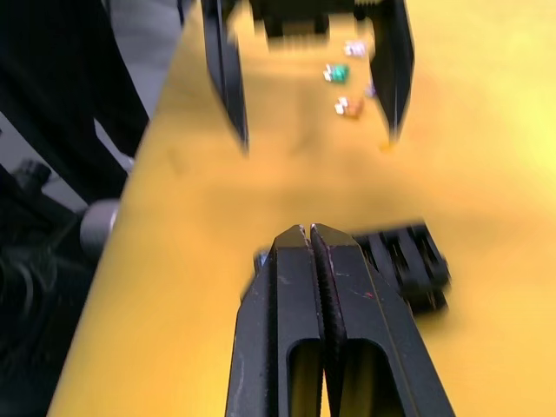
Input: How far back from the lens is point (327, 178)?
Output: Around 23.0 cm.
Input: Quick one: point (128, 208) or point (239, 72), which is farther out from the camera?
Output: Point (128, 208) is the farther one.
Input: Camera distance of point (82, 317)?
Output: It's about 18.6 cm away.
Input: Given 16 cm, is point (355, 269) nearer the camera than that?
Output: yep
Input: Could you estimate how far point (320, 389) is from the camera?
Output: Roughly 6.1 cm from the viewpoint.
Input: How far is point (128, 208) from point (327, 178)?
Output: My estimate is 13.5 cm.
